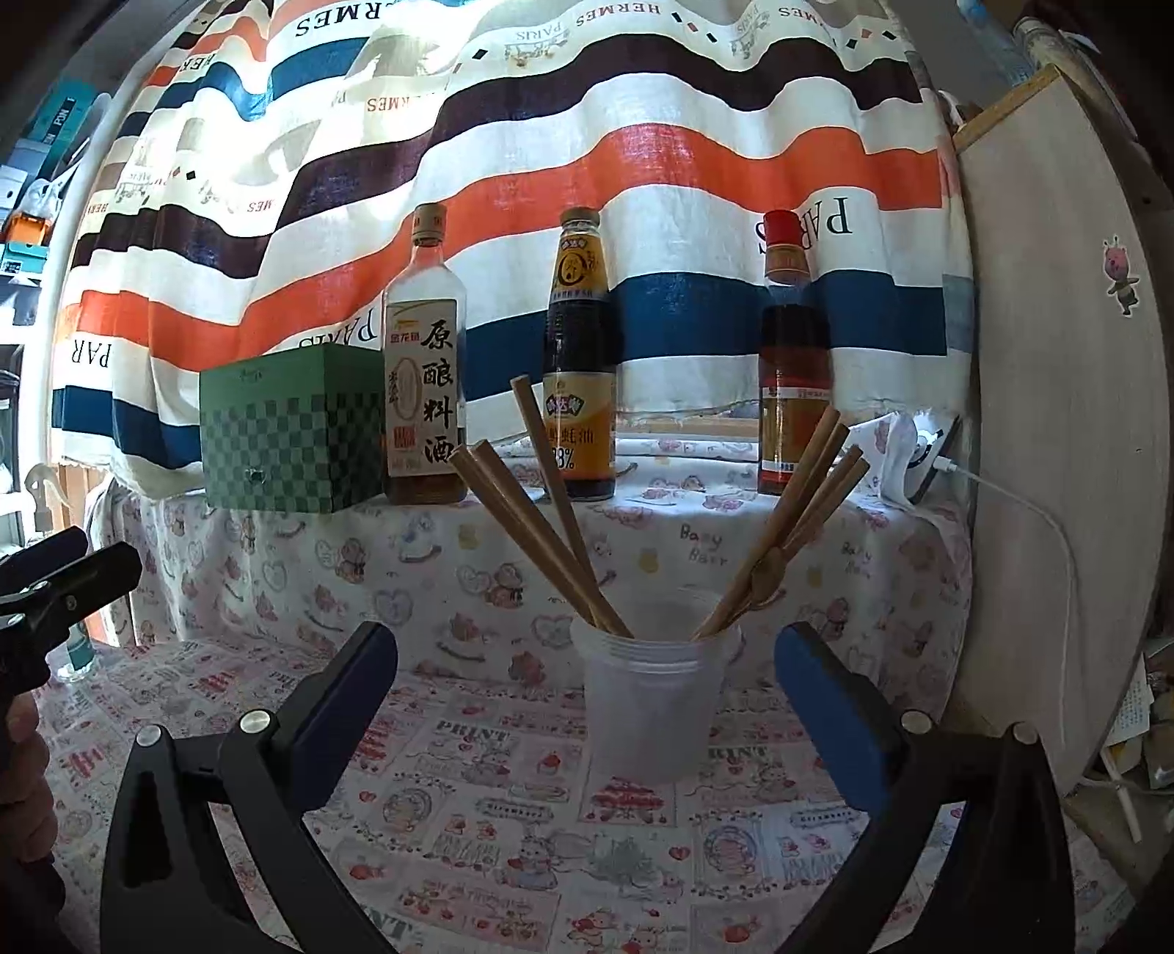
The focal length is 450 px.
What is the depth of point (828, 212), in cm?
28.0
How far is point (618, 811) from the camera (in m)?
0.207
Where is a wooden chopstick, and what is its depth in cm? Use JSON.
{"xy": [552, 488], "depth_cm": 22.1}
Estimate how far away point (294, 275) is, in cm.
35.4
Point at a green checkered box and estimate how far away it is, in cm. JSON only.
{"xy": [291, 425], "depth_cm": 30.0}
